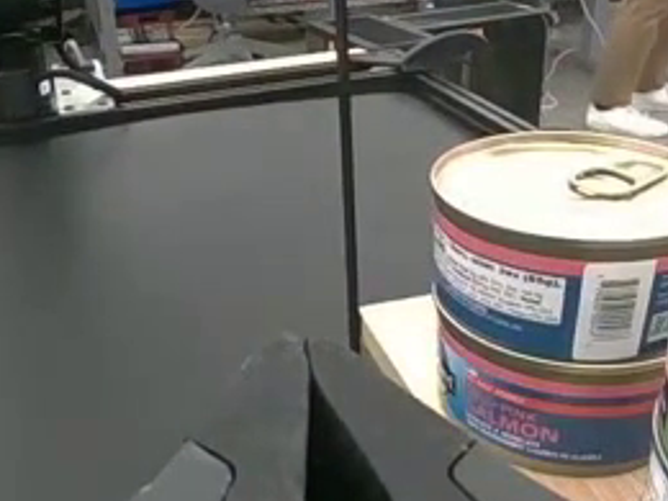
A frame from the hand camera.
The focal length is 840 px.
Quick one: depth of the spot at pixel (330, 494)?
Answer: Estimated at 8.4 cm.
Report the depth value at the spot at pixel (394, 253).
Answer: Somewhere near 50.9 cm.
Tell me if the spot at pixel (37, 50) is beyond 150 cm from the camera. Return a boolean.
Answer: False
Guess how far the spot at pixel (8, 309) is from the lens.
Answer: I'd say 45.3 cm.
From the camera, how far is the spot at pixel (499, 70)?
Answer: About 264.6 cm from the camera.
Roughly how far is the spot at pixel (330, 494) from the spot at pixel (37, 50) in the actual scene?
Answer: It comes to 68.0 cm.
